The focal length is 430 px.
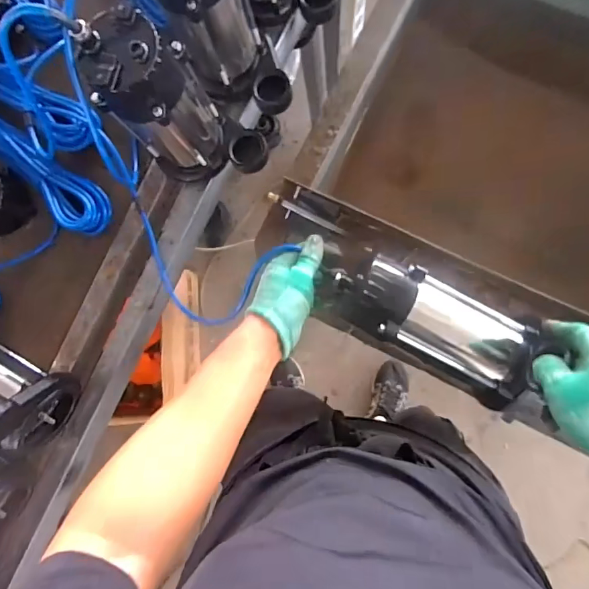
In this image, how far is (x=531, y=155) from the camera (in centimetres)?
107.5

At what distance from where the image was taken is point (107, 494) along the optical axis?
341mm

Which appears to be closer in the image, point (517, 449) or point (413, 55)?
point (413, 55)

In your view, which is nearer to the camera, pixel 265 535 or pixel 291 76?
pixel 265 535

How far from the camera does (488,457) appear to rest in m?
1.292

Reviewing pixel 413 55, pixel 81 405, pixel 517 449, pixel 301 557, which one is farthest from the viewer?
pixel 517 449

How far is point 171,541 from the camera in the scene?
35.8 centimetres

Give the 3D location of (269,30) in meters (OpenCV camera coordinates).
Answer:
(-0.038, -0.395, 0.646)

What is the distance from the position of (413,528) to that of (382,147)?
3.832 feet

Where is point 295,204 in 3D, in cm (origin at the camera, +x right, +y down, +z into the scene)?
(0.0, -12.8, 60.4)

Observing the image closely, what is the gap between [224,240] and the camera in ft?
4.655

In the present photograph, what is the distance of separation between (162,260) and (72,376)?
21.4cm

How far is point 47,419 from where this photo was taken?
0.593 meters

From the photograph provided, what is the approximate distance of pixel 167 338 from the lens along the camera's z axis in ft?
3.882

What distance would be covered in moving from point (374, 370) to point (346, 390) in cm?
10.9

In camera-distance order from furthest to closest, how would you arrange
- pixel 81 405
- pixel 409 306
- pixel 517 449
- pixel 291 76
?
1. pixel 291 76
2. pixel 517 449
3. pixel 81 405
4. pixel 409 306

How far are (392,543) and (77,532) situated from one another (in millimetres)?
239

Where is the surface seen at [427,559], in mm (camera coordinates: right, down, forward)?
(91, 180, 287)

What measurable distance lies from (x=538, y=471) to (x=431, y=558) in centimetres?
117.1

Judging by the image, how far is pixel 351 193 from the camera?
1395 millimetres

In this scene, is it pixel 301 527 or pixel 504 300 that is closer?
pixel 301 527

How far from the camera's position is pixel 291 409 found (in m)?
0.665

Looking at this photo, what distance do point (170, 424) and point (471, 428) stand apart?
1139mm
